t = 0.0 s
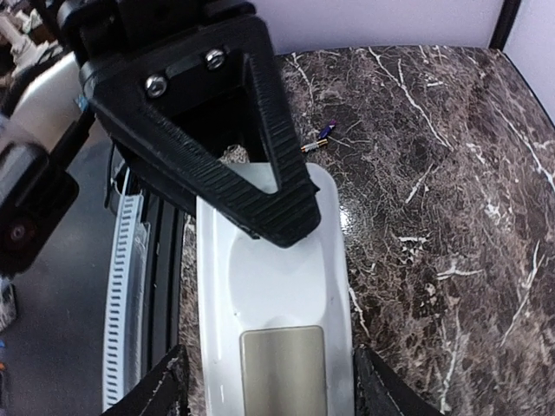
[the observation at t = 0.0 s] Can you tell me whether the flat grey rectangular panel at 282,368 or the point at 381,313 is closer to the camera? The flat grey rectangular panel at 282,368.
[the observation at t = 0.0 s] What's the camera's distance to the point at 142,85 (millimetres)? 80 mm.
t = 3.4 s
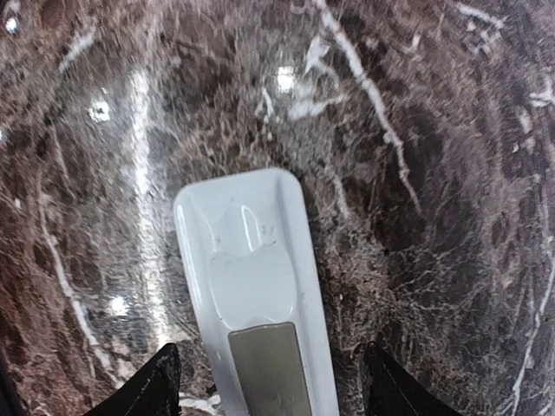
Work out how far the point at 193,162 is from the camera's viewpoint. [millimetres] 121 mm.
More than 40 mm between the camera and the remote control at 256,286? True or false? True.
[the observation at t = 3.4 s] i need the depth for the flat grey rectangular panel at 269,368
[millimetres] 99 mm.
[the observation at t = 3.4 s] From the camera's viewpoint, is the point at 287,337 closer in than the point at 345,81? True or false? True.
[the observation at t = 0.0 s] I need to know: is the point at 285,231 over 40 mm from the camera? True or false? True.
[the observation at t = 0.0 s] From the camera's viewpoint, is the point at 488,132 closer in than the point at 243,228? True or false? False.
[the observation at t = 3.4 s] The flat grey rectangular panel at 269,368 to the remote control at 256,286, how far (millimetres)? 33 mm.
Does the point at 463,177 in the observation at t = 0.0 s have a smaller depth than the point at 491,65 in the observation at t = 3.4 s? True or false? False.
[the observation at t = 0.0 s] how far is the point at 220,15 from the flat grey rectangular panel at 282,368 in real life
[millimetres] 115 mm.
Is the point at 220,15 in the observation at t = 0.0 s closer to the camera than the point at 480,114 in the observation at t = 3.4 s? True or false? True.
